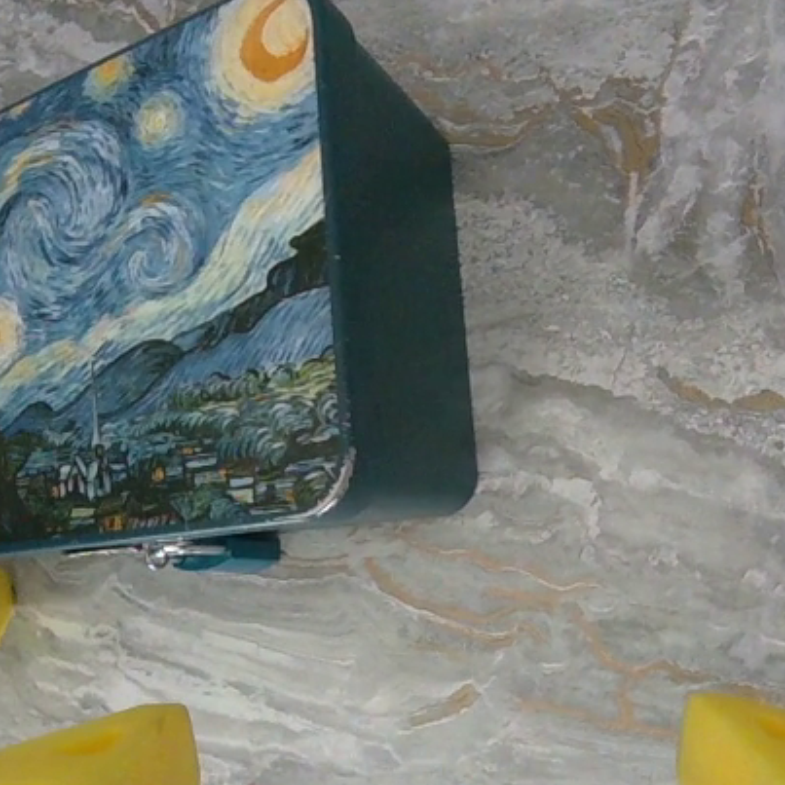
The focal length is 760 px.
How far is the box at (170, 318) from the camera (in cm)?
19.0
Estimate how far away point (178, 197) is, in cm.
18.4
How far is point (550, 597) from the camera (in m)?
0.211
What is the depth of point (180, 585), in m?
0.270
